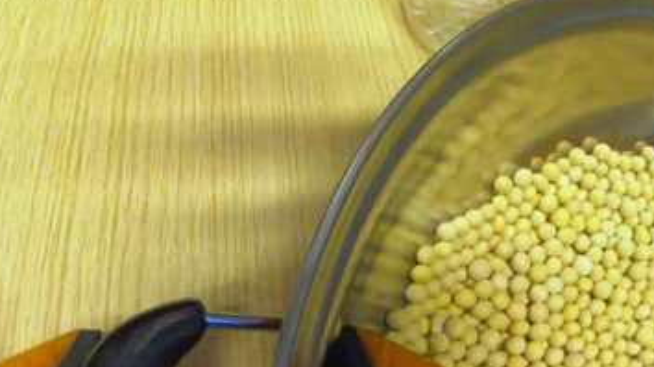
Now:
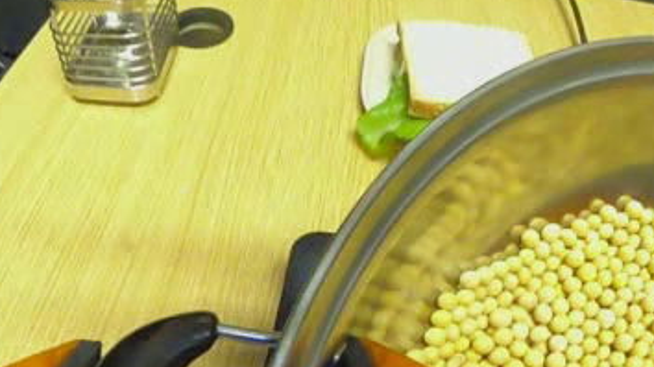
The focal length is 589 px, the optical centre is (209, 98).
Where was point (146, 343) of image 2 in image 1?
on the gripper
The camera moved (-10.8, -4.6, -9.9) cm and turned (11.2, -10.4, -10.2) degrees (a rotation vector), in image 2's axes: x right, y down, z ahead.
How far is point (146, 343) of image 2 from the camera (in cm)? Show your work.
Match in image 1: it moves with the camera, so can't triangulate
Estimated depth ≈ 12.6 cm
